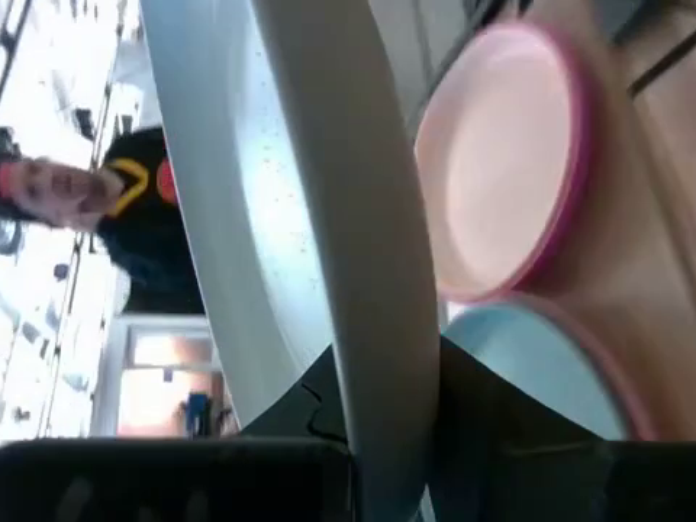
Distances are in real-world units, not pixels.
[request] What's the distance between point (566, 189) and point (313, 390)?
[reply] The direct distance between point (566, 189) and point (313, 390) works out to 0.225 m.
[request] What's the distance between point (486, 286) and point (163, 92)?
[reply] The direct distance between point (486, 286) and point (163, 92) works out to 0.222 m.
[request] What's the distance between point (688, 100) and point (577, 55)?
[reply] The direct distance between point (688, 100) and point (577, 55) works out to 0.159 m.
[request] From the camera, how far is point (313, 390)?
[reply] From where the picture was taken, point (313, 390) is about 0.071 m away.
[request] Distance of point (688, 100) from the lens?
[reply] Along the camera's viewing axis, point (688, 100) is 0.368 m out.
[request] Which is the more distant of point (577, 55) and point (212, 189)?
[reply] Of the two, point (577, 55) and point (212, 189), the farther is point (577, 55).
